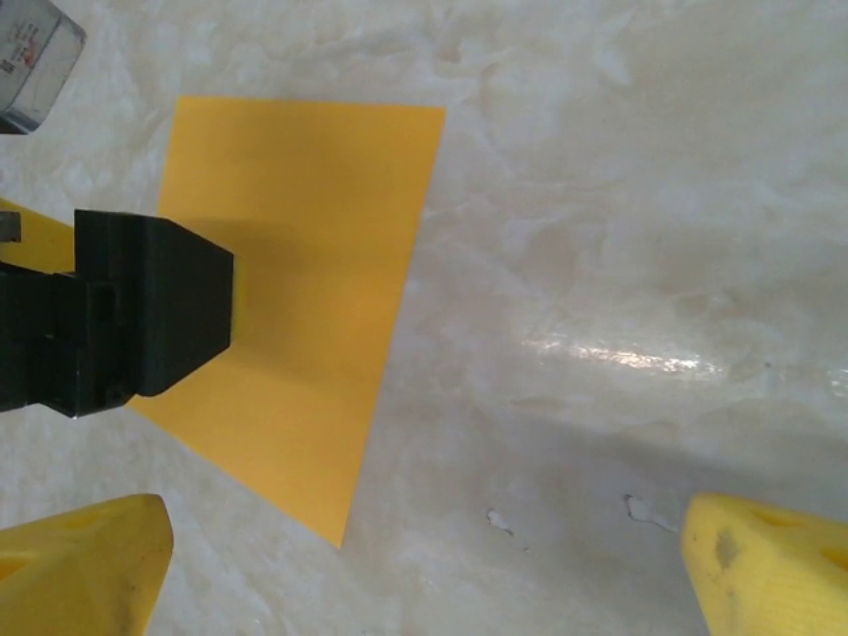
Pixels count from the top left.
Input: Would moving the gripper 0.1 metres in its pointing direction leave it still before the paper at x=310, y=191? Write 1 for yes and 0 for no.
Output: 1
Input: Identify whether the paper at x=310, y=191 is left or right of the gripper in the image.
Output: Left
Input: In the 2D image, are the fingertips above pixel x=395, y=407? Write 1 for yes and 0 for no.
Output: 0
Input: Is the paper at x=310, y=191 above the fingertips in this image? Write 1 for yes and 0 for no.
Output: 1
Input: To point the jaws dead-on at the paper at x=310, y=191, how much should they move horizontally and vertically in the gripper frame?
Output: 0.055 metres to the left and 0.020 metres up
